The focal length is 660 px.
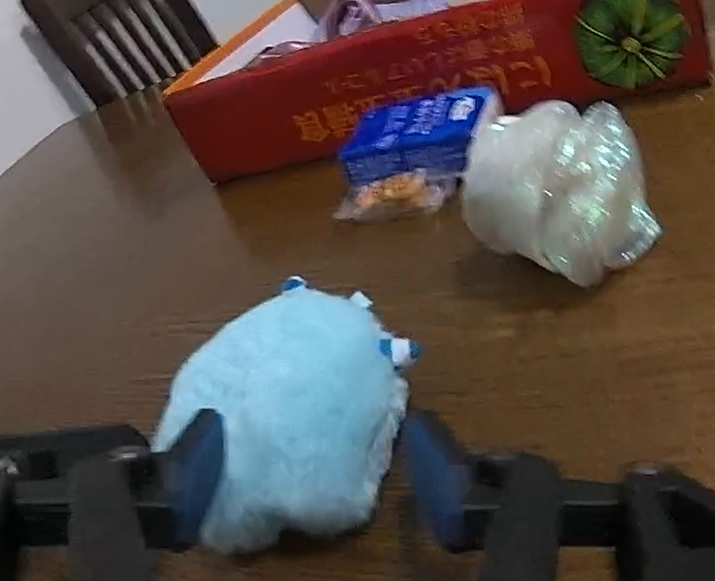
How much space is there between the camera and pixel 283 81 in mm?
363

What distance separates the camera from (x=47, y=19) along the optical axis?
90.5cm

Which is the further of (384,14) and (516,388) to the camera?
(384,14)

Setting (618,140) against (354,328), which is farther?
(618,140)

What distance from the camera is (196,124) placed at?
1.319 feet

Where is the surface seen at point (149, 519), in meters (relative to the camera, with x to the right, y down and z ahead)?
(-0.032, 0.035, 0.094)

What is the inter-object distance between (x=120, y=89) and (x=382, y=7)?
0.701 m

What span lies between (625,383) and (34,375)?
11.62 inches

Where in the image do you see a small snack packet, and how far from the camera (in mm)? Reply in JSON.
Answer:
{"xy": [390, 194], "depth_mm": 301}

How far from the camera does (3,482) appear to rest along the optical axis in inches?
3.33

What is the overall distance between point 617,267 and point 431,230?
91mm

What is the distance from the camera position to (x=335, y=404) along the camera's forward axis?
0.503 feet

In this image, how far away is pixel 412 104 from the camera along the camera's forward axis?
1.095ft

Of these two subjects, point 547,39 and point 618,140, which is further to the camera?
point 547,39

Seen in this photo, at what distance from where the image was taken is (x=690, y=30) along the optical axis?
27.0 centimetres

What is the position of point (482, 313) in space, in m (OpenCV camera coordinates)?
(0.044, 0.008, 0.230)

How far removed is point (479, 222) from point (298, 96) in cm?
18.4

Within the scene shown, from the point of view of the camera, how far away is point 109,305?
35.8 cm
